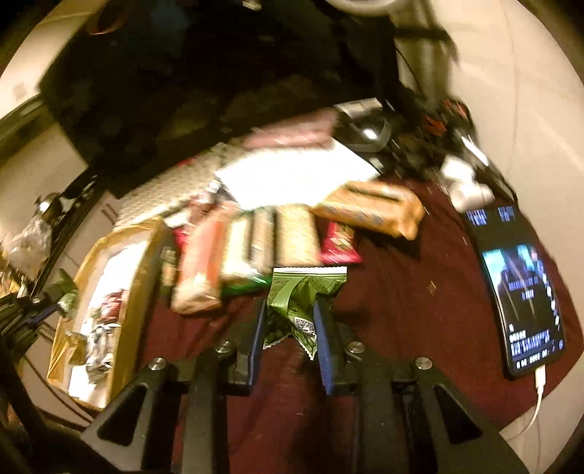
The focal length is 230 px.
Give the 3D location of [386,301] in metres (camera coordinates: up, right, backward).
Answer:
(-0.040, 0.070, -0.150)

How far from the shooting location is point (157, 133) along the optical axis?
0.34 meters

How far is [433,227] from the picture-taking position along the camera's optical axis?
0.577 ft

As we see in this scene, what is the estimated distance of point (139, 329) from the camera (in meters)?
0.20

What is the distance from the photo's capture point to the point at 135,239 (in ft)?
1.05

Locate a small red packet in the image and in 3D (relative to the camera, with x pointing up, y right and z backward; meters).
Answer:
(339, 244), at (0.002, 0.041, -0.183)

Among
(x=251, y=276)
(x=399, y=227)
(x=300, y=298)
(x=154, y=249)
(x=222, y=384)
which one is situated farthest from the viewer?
(x=154, y=249)

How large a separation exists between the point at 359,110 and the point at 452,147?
0.688 ft

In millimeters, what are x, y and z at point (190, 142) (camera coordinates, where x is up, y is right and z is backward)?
(205, -196, -377)

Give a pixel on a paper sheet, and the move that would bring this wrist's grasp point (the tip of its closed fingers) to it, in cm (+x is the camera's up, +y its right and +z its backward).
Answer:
(292,174), offset (12.9, 0.2, -15.1)

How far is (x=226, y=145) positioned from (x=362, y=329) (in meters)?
0.38

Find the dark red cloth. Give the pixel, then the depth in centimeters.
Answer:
(400, 309), 14.2 centimeters

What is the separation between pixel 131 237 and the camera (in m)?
0.32

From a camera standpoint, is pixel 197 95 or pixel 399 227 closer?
pixel 399 227

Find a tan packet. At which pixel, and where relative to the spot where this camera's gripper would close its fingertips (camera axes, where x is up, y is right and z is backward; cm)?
[368, 209], offset (6.6, 6.2, -4.2)

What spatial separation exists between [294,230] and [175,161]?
0.36 meters

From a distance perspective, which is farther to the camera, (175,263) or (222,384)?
(175,263)

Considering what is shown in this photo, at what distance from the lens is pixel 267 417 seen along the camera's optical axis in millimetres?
118

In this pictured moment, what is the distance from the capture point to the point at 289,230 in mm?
200

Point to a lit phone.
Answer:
(522, 292)

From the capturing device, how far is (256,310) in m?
0.10

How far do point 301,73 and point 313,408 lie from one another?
43.5 centimetres
